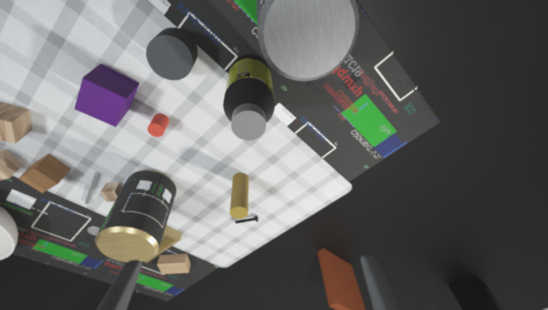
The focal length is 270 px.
The estimated distance from the cap at (158, 124) to the bottle at (249, 97) is 14.9 cm.
Straight-line distance, the block at (106, 95) to the bolt at (247, 220): 29.4 cm.
As far as I can tell, the block at (106, 95) is 27.8 cm from the camera.
The depth of the cylinder at (172, 53) is 26.7 cm.
The camera is separated from the spot at (435, 232) by 198.3 cm.
The vector from the spot at (475, 37) to the can at (306, 35) has a length of 130.7 cm.
Along the camera's viewing axis, the can at (306, 35) is 19.2 cm out.
